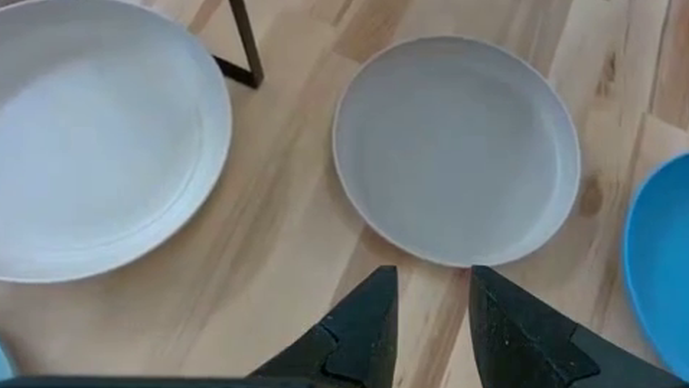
What would you say the width of the white plate at (456, 146) is? Round it.
19cm
i need the depth for the white plate at (456, 146)
Round it.
36cm
